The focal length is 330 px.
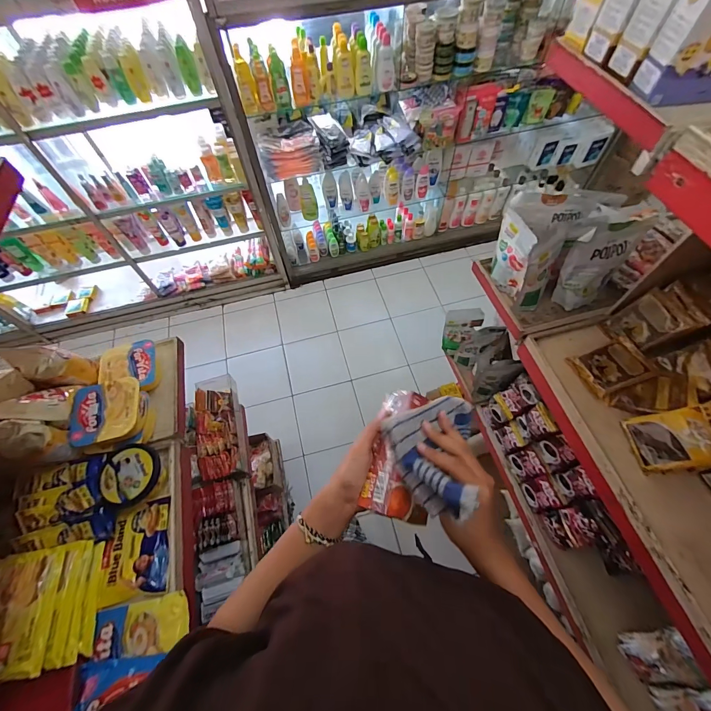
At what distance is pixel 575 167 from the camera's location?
1890mm

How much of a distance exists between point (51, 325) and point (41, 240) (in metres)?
0.618

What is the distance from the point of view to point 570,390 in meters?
0.642

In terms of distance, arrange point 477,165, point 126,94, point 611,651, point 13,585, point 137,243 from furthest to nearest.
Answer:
point 477,165
point 137,243
point 126,94
point 611,651
point 13,585

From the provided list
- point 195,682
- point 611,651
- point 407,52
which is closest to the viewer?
point 195,682

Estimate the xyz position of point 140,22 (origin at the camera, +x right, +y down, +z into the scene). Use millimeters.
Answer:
(-765, -1186, 1189)

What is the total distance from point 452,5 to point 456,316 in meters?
1.415

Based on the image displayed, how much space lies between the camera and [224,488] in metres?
0.896

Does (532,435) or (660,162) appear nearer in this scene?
(660,162)

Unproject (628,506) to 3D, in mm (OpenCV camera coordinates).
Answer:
(449, 248, 549)

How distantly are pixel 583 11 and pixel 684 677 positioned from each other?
1172 mm

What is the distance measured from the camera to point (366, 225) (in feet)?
6.182

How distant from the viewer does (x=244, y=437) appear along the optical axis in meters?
1.019

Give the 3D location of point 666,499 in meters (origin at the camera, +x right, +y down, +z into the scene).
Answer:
(0.514, 0.239, 0.552)

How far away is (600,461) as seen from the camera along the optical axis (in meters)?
0.589

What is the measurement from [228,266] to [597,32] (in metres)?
1.733

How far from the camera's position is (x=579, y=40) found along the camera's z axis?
0.429m

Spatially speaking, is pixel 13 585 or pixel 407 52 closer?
pixel 13 585

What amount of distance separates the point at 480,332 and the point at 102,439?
95.1 centimetres

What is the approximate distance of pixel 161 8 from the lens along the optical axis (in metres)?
1.179

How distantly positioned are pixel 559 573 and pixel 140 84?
1.896 meters

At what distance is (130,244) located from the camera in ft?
5.217
